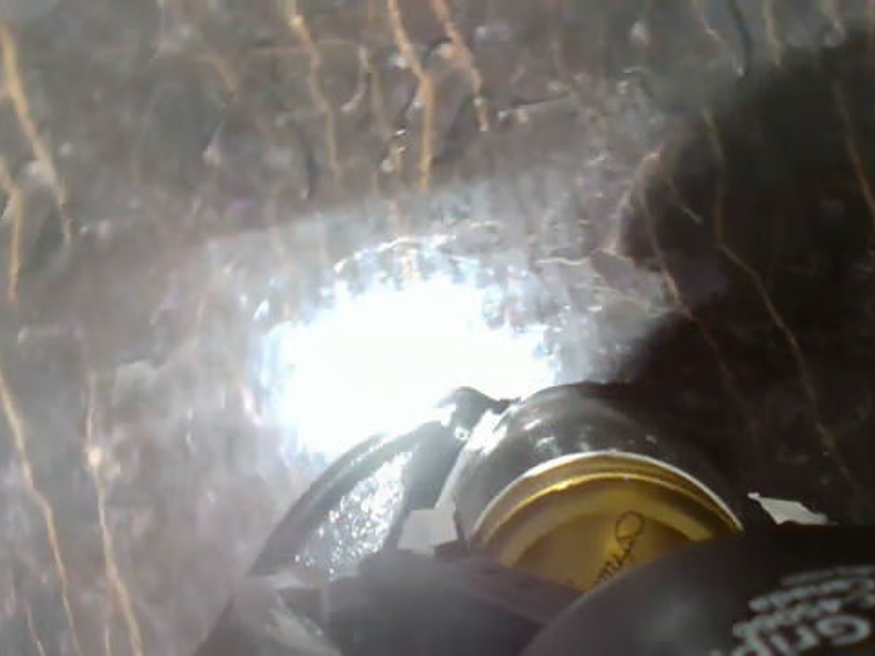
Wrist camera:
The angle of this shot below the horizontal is 84°.
